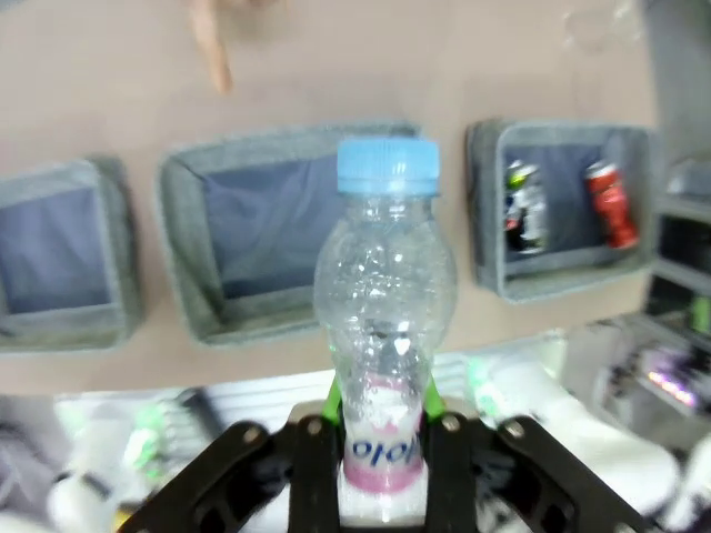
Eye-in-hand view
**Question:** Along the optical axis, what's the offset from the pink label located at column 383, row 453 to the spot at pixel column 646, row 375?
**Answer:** 179 centimetres

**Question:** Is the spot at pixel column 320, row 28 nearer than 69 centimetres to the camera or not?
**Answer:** yes

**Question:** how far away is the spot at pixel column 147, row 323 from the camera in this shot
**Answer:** 48 centimetres

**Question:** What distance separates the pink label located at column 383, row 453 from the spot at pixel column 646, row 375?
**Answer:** 250 centimetres

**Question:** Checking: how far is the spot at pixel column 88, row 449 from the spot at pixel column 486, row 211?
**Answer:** 73 centimetres

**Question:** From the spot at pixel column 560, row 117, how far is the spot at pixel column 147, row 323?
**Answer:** 64 centimetres

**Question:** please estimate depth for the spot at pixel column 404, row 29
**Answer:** 44 centimetres

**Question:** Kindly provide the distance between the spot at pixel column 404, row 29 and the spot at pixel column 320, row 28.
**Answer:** 11 centimetres

